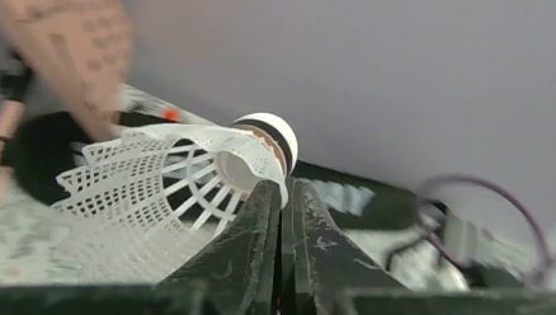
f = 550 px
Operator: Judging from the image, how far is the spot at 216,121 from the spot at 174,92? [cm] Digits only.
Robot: 10.0
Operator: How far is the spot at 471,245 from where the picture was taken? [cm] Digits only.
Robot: 98.7
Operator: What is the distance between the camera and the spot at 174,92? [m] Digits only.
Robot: 1.075
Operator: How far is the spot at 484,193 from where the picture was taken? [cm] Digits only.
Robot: 97.8
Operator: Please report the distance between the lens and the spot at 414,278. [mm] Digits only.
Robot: 893
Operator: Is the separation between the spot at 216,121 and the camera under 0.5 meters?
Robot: No.
